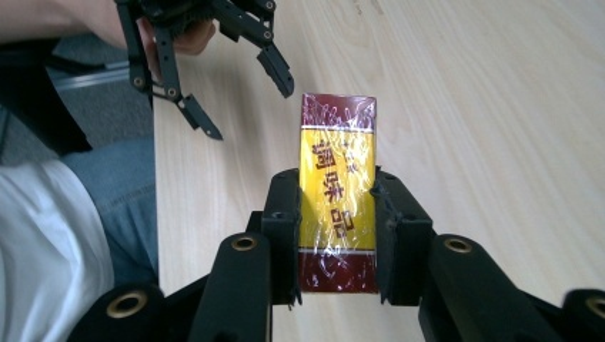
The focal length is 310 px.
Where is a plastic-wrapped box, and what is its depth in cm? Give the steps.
Position in the image: (337, 255)
Edge pixels: (337, 96), (337, 291)
Size in pixels = 291 - 96 = 195 px
Actual size ≈ 6.3 cm
Distance = focal length * actual size / size in pixels = 310 * 6.3 / 195 = 10.0 cm
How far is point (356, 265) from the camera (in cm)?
9.1
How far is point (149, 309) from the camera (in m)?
0.055
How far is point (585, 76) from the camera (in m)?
0.336
